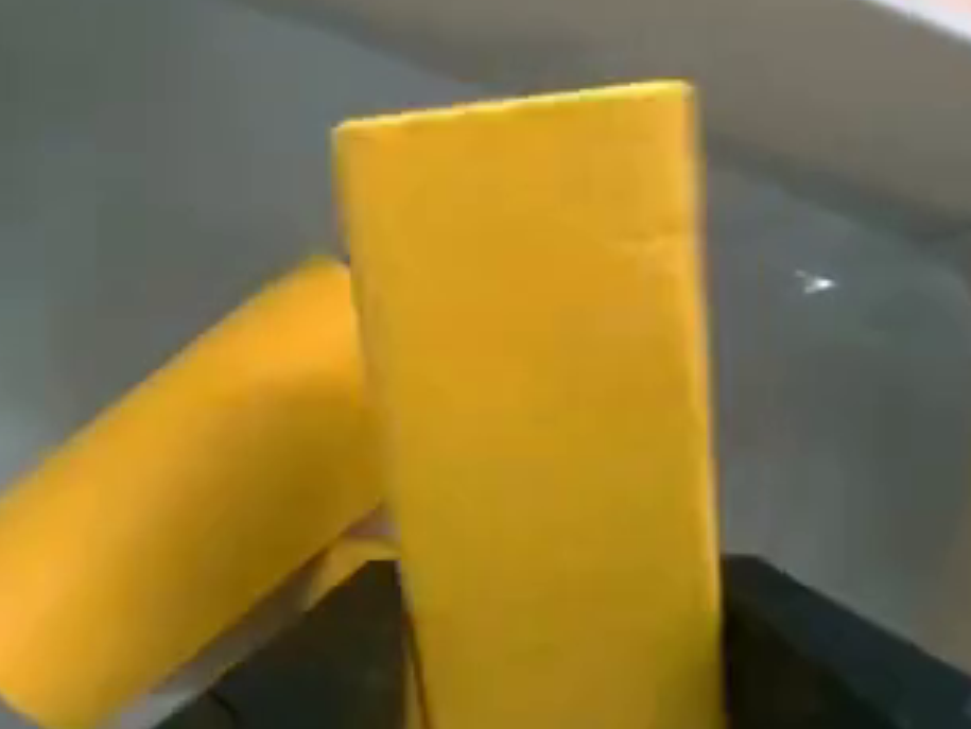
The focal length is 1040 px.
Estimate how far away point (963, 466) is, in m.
0.17
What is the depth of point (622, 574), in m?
0.09
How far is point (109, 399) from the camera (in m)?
0.15
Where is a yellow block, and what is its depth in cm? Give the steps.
Pixel: (520, 202)
Edge pixels: (402, 559), (712, 525)
Apparent size = √((712 − 402)² + (559 − 525)²) = 312 px
Actual size ≈ 2.7 cm
Depth = focal length × actual size ÷ apparent size = 1040 × 2.7 ÷ 312 = 9.0 cm
